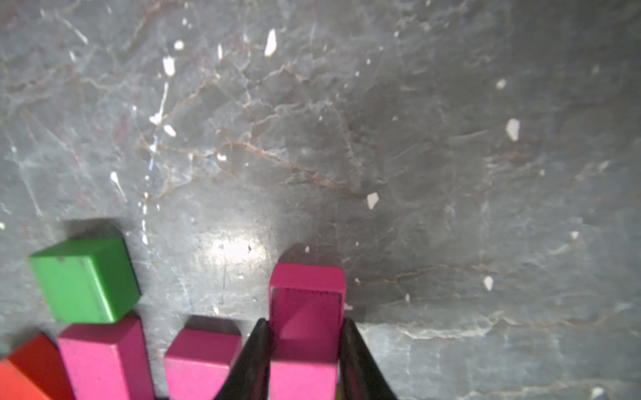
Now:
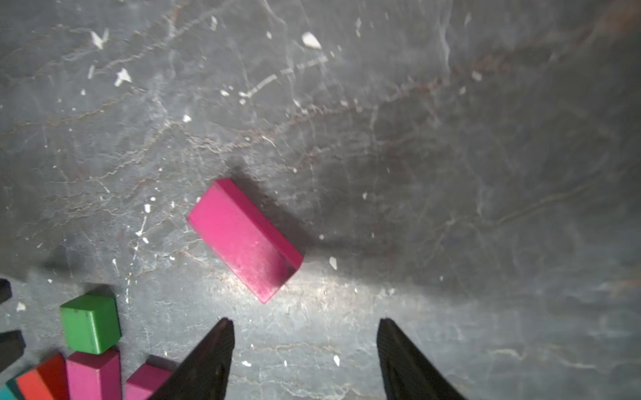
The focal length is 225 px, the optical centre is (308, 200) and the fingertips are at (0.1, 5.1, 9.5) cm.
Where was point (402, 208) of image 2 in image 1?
out of view
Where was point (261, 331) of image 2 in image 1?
[373, 258]
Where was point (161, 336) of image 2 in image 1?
[208, 286]
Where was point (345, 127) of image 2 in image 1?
out of view
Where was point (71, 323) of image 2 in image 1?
[55, 282]
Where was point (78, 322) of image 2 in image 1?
[69, 278]
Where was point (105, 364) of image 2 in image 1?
[124, 336]
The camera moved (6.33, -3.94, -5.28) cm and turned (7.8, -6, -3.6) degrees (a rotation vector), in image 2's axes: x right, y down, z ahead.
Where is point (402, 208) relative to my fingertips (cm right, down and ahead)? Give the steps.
Match in image 1: out of view, so can't triangulate
Depth ≈ 11.1 cm
Right of the camera = (x − centre x) × depth / focal length = (402 − 308) × 11.1 / 225 = 4.6 cm
Down from the camera = (y − centre y) × depth / focal length = (208 − 200) × 11.1 / 225 = 0.4 cm
Offset = (right, down, depth) − fingertips = (4.6, 0.4, 11.1) − (0.1, 5.1, 9.5) = (4.5, -4.7, 1.6) cm
Is that point where the fingertips would close? no
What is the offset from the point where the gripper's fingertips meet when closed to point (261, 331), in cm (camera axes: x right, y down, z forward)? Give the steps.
Match in image 1: (373, 258)
Lens distortion: small
Without the rotation = (373, 258) rotated by (-7.8, 6, 3.6) degrees = (398, 300)
Parallax in x = 398 − 261 = 137 px
Pixels from centre = 398 − 308 = 90 px
Depth = (focal length × move right − pixels from centre × move ahead) / parallax = (225 × 6.33 − 90 × (-5.28)) / 137 = (1424.25 − (-475.2)) / 137 = 1899.45 / 137 = 13.9 cm
Right of the camera ≈ -2.9 cm
Down from the camera ≈ 7.6 cm
Offset = (right, down, depth) − fingertips = (-2.9, 7.6, 13.9) − (0.1, 5.1, 9.5) = (-3.0, 2.5, 4.4) cm
Is that point where the fingertips would close? no
